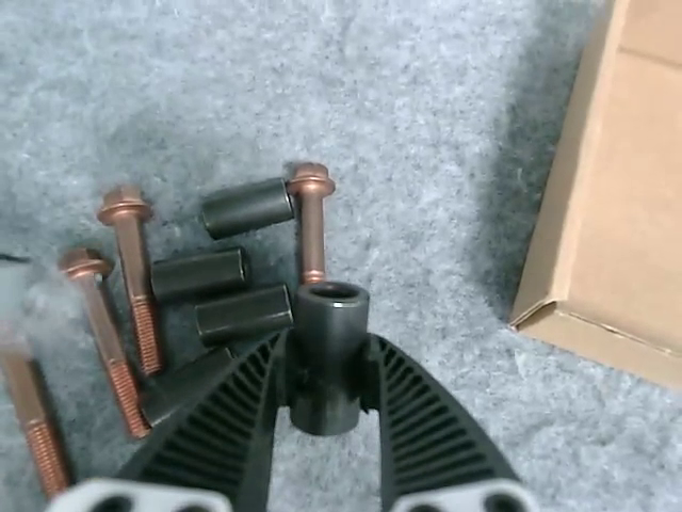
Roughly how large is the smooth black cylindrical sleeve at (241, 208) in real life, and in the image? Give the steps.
True size ≈ 3.4 cm
Edge pixels: (203, 219), (289, 196)
Size in the image = √((289 - 203)² + (219 - 196)²) = 89 px
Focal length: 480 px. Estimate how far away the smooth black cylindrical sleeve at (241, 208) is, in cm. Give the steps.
Distance = focal length × true size / size in the image = 480 × 3.4 / 89 = 18.3 cm
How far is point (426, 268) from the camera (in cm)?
19.0
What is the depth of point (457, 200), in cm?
20.0
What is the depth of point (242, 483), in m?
0.080
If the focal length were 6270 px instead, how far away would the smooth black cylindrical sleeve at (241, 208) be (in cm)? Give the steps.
Distance = focal length × true size / size in the image = 6270 × 3.4 / 89 = 239.5 cm
